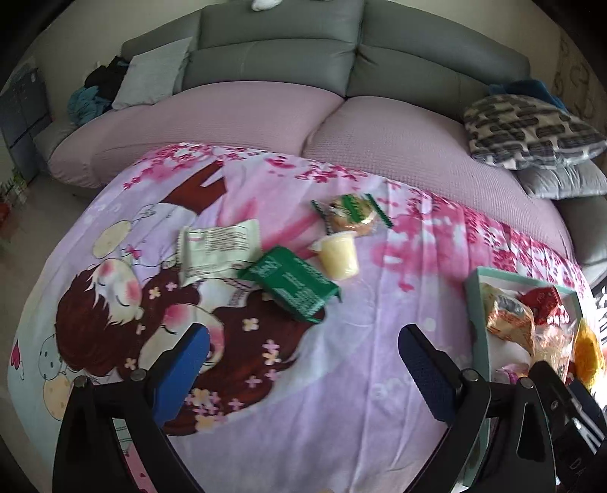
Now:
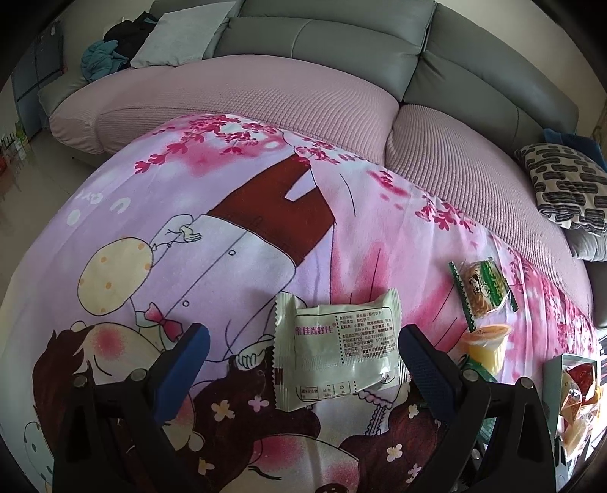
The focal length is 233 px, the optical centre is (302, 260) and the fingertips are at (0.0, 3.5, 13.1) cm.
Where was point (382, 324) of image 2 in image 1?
[233, 234]
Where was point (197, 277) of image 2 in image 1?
[150, 229]
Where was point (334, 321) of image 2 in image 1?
[206, 235]
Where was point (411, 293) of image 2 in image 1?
[273, 223]
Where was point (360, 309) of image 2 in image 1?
[222, 228]
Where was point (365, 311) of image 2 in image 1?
[223, 228]
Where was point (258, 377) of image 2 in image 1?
[172, 271]
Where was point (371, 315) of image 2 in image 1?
[227, 230]
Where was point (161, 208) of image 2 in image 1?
[137, 204]
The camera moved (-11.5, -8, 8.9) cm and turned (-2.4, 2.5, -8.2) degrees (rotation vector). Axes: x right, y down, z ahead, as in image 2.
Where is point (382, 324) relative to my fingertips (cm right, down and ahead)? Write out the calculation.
Same point in image 1: (233, 234)
Lens distortion: small
Without the rotation = (233, 234) rotated by (2.4, -2.5, 8.2) degrees = (227, 213)
Disparity in x = 227 − 382 = -155 px
Pixels from centre = 227 − 302 = -75 px
Depth = (focal length × move right − pixels from centre × move ahead) ÷ disparity = (233 × (-11.5) − (-75) × 8.9) ÷ (-155) = (-2679.5 − (-667.5)) ÷ (-155) = -2012 ÷ (-155) = 13.0 cm
Right of the camera ≈ 4.8 cm
Down from the camera ≈ 3.8 cm
Offset = (right, down, depth) − fingertips = (4.8, 3.8, 13.0) − (0.0, 3.5, 13.1) = (4.8, 0.3, -0.1) cm
Would closing now pinch that exact spot? maybe
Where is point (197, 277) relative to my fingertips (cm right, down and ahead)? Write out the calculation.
Same point in image 1: (150, 229)
Lens distortion: too large to triangulate
Depth by eye ≈ 13.0 cm
Right of the camera ≈ -6.3 cm
Down from the camera ≈ 1.0 cm
Offset = (right, down, depth) − fingertips = (-6.3, 1.0, 13.0) − (0.0, 3.5, 13.1) = (-6.3, -2.5, -0.1) cm
Would closing now pinch that exact spot? no
